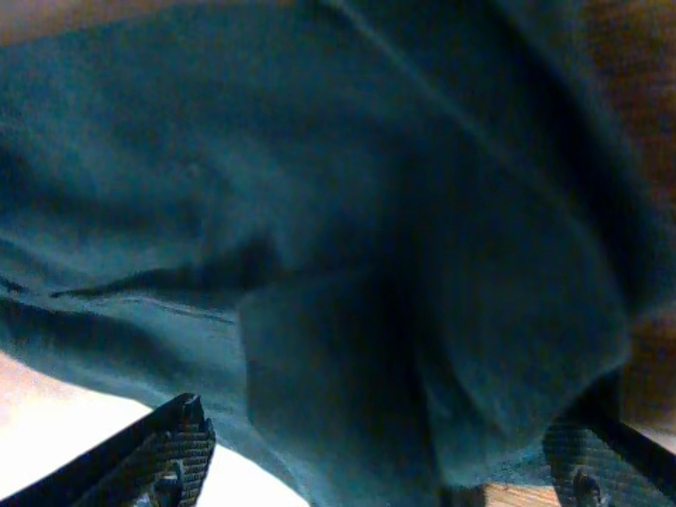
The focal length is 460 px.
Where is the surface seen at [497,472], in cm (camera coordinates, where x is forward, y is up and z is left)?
(9.3, -4.6, -3.4)

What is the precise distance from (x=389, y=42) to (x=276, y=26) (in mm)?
24

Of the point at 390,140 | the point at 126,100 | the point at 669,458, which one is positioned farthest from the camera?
the point at 126,100

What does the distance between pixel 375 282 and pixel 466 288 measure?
0.060ft

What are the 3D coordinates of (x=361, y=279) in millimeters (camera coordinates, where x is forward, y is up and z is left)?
(90, -5, -5)

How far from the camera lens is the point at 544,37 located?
0.06 metres

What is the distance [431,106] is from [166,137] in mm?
71

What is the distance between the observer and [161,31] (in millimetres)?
102

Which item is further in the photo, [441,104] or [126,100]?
[126,100]

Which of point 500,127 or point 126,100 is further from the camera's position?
point 126,100

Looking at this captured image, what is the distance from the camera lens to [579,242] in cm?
7.0

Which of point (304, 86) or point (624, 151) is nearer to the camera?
point (624, 151)

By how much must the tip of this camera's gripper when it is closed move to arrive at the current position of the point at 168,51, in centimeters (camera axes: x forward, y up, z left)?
(0.9, 7.9, 4.5)

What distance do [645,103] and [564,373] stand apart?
4.6 cm

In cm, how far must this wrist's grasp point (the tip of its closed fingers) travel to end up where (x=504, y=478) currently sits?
3.1

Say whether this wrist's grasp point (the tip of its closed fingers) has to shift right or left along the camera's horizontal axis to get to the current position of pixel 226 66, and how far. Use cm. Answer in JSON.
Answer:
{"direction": "left", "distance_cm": 3.1}

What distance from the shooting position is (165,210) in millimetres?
128

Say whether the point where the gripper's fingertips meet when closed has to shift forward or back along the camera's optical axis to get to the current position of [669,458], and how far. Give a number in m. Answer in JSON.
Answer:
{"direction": "back", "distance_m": 0.033}

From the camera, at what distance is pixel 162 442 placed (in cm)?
7.9

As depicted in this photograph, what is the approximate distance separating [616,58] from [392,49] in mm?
34

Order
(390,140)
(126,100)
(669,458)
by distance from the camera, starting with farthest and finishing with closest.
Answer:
(126,100), (390,140), (669,458)

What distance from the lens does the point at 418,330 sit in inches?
3.51

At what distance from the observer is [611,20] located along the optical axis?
0.06m

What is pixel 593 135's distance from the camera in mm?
65

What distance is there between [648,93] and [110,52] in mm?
114

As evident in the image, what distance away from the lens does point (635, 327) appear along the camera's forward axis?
74mm

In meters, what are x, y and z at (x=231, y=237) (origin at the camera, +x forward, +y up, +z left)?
(0.118, 0.004, 0.026)
